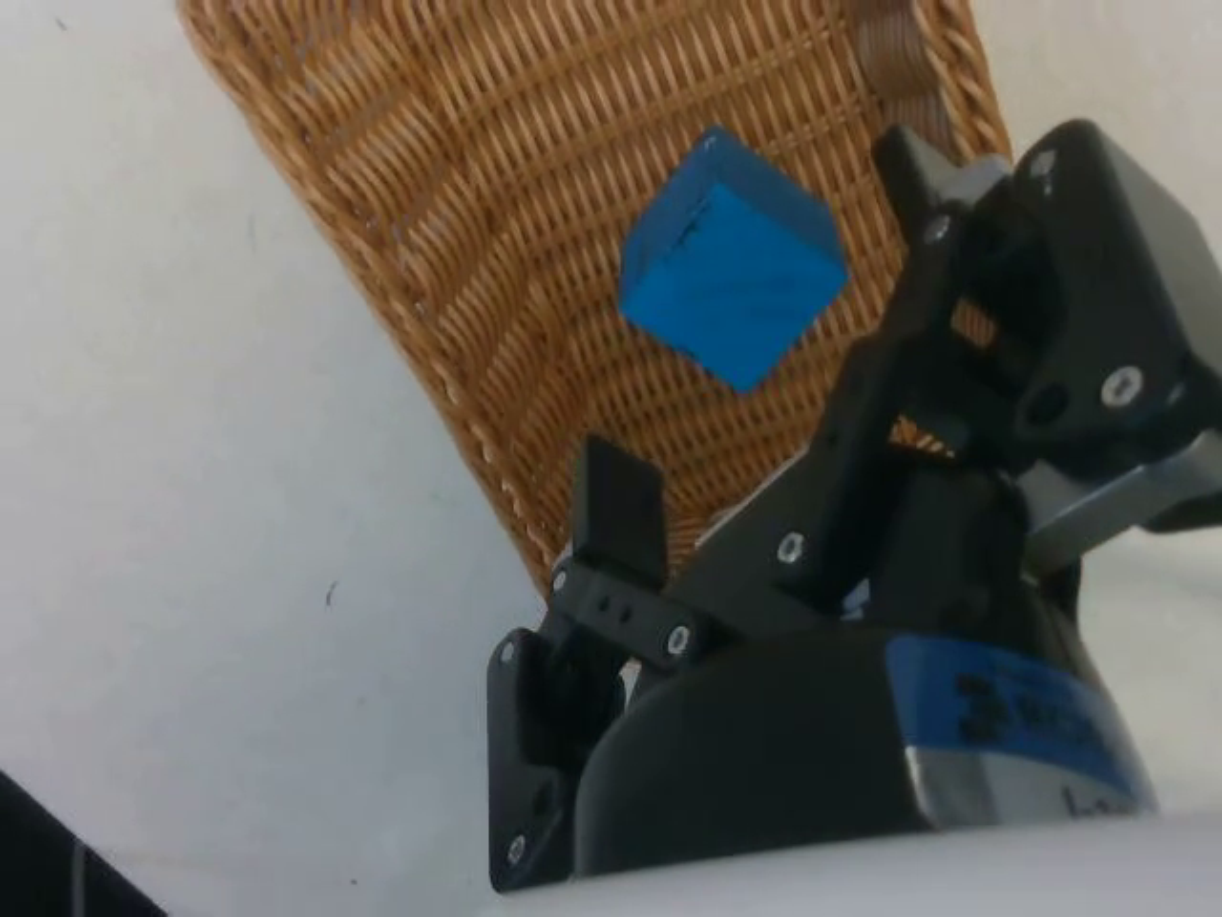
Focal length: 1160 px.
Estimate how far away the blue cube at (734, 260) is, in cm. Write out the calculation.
Actual size ≈ 6.4 cm
Edges: (671, 348), (792, 182)
Size in the image = √((792 − 671)² + (348 − 182)²) = 205 px
Distance = focal length × actual size ÷ size in the image = 1160 × 6.4 ÷ 205 = 36.2 cm
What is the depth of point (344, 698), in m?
0.558
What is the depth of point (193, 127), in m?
0.393
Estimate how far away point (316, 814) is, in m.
0.613
